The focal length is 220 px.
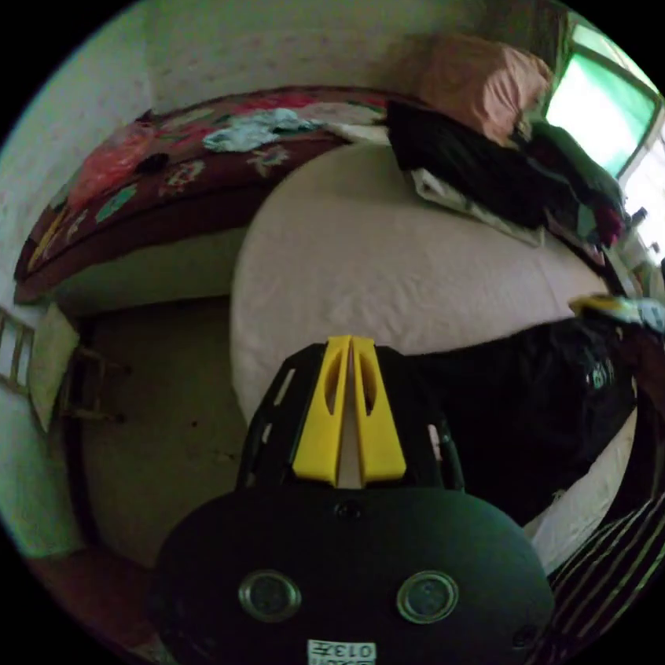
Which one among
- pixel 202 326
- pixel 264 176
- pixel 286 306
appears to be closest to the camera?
pixel 286 306

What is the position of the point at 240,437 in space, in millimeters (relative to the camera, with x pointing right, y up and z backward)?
(-471, -521, -993)

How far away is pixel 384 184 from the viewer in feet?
1.321

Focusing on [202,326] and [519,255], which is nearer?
[519,255]

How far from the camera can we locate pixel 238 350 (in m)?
0.256

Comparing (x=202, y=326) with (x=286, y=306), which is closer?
(x=286, y=306)

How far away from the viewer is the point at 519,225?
1.194ft

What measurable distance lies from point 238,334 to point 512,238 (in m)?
0.595

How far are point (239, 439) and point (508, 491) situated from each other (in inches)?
43.86

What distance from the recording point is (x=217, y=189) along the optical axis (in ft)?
1.725

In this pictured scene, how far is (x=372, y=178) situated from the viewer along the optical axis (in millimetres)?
410

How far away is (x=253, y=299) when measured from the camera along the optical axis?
0.929ft

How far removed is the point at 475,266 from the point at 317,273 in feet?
0.906

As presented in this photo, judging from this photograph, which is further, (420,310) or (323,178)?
(323,178)

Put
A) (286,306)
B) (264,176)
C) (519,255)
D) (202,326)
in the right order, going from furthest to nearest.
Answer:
(202,326)
(264,176)
(519,255)
(286,306)

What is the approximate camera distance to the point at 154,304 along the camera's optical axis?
1.182m

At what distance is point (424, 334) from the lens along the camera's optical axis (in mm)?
274

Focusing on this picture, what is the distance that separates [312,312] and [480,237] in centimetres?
37.7

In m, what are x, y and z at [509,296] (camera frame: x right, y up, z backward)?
(0.315, 0.068, -0.314)

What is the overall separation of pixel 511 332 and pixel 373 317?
23.6cm

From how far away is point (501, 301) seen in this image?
30.7 centimetres

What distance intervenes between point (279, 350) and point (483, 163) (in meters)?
0.553

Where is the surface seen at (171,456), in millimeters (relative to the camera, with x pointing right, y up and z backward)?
(-899, -659, -917)
